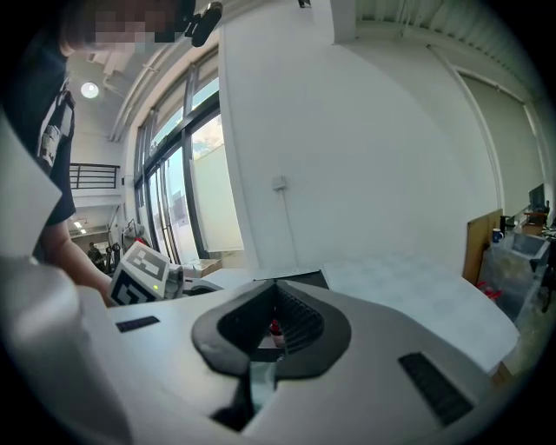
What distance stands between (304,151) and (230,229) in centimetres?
109.2

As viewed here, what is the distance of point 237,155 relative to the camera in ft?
3.08

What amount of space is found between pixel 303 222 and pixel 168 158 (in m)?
2.47

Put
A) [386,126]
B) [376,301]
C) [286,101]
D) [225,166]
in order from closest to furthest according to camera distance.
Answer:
[376,301] → [386,126] → [286,101] → [225,166]

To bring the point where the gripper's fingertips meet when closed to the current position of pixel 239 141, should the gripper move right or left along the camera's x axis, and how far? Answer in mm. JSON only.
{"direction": "left", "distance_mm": 301}

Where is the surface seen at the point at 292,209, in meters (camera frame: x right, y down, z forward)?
(0.091, -0.062, 0.849)

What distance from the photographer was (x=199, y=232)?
1579 mm

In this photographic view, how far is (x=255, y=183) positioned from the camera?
2.998 feet

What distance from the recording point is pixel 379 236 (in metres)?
0.69

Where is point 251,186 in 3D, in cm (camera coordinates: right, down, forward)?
(-19.5, -23.3, 92.6)

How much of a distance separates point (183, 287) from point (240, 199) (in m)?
0.83

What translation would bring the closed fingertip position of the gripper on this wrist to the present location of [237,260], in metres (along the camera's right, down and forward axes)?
(-0.467, 0.433, 1.340)

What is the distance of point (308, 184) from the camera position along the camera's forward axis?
80.0 cm

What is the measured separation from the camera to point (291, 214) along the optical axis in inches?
33.64

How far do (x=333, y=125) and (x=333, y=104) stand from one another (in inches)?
6.73

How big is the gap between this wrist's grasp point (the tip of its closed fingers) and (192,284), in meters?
0.17

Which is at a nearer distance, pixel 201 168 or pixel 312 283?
pixel 312 283

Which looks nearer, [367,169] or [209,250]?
[367,169]

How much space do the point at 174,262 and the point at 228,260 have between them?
1245 millimetres

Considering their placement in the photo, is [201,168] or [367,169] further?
[201,168]

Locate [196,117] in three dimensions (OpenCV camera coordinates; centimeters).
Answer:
(-113.0, -139.5, 137.4)

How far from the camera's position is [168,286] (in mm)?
155

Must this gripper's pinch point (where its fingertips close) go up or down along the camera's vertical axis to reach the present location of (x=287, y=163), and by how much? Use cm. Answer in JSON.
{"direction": "up", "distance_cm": 41.5}

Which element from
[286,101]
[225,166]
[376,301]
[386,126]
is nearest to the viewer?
[376,301]

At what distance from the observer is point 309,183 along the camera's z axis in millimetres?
799

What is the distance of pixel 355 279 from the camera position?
43.3cm

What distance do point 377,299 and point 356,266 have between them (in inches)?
9.33
